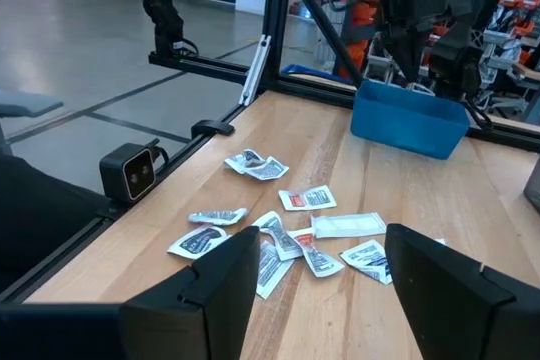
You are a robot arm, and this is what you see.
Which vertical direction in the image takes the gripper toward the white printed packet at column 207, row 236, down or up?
down
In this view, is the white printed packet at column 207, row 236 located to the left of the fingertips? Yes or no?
yes
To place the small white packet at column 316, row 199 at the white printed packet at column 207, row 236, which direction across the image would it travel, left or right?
left
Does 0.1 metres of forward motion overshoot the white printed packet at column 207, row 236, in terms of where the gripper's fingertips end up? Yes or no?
no
